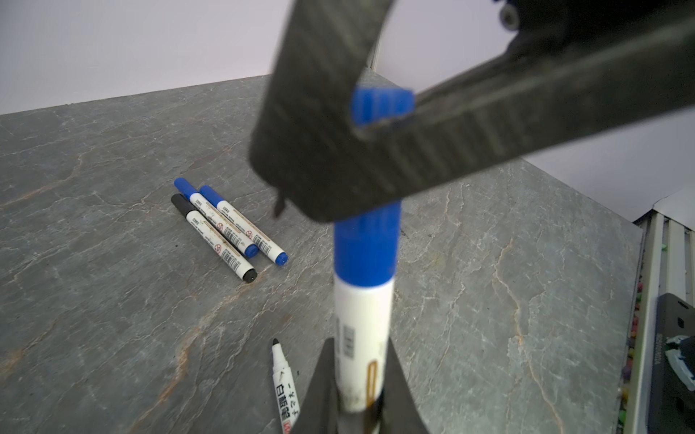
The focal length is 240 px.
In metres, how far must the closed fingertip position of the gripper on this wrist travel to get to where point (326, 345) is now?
0.012

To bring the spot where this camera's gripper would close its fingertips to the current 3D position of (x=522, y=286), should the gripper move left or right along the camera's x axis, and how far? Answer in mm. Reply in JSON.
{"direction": "right", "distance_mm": 200}

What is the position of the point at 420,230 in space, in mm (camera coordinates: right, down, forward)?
(89, 21, 317)

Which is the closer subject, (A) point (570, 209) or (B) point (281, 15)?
(A) point (570, 209)

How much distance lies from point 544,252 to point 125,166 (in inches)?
21.78

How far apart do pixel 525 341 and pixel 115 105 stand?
629 mm

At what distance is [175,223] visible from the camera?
26.7 centimetres

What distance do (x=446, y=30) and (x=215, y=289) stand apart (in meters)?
0.663

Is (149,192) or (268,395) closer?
(268,395)

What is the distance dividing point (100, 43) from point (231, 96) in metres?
0.181

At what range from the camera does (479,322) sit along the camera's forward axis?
249 mm

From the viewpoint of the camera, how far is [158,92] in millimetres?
429

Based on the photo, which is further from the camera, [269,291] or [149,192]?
[149,192]

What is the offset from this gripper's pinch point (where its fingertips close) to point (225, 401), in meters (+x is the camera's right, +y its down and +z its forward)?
(-0.092, 0.077, 0.084)

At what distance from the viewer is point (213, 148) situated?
13.99 inches

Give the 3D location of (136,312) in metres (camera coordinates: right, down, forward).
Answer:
(-0.183, 0.078, 0.206)

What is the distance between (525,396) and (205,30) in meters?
0.659

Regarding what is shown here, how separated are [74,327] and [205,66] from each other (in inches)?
17.49

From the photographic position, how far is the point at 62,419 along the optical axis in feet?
0.526

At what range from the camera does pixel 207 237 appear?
9.83 inches

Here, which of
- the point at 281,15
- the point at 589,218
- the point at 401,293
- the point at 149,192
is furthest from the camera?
the point at 281,15

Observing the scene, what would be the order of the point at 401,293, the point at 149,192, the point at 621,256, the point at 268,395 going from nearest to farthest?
1. the point at 268,395
2. the point at 401,293
3. the point at 149,192
4. the point at 621,256

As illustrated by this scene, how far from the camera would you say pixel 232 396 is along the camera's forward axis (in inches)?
7.12

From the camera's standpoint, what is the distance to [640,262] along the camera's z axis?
0.348 meters

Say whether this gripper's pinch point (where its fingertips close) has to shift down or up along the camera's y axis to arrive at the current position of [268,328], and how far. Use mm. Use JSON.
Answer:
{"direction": "down", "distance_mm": 43}

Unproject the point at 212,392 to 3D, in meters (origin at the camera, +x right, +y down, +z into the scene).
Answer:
(-0.103, 0.124, 0.180)

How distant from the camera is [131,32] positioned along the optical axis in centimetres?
38.1
